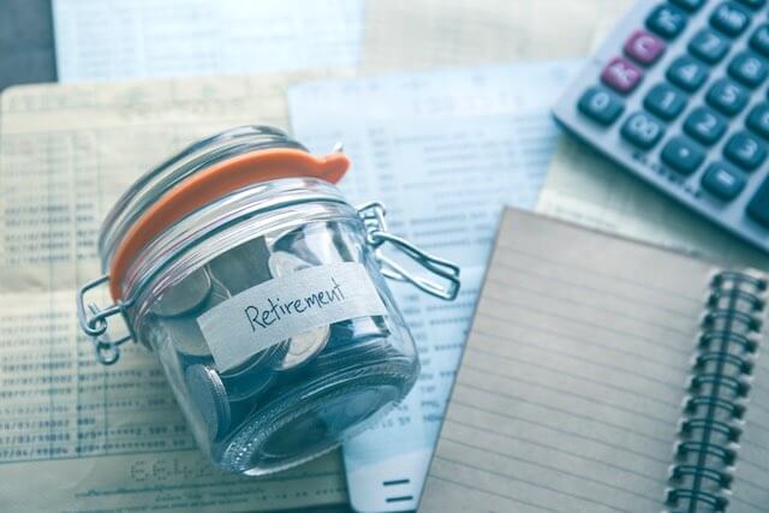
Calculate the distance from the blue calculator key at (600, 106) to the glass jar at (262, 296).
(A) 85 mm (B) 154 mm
(B) 154 mm
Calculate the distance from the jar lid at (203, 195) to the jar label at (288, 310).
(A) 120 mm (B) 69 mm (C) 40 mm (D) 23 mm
(C) 40 mm
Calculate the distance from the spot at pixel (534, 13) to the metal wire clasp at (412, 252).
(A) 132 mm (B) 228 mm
(A) 132 mm
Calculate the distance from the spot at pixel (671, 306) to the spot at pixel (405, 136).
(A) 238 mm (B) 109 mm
(B) 109 mm
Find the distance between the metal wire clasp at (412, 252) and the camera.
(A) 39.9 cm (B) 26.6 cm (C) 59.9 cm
(A) 39.9 cm
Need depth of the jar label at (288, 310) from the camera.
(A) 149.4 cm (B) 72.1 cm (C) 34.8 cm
(C) 34.8 cm
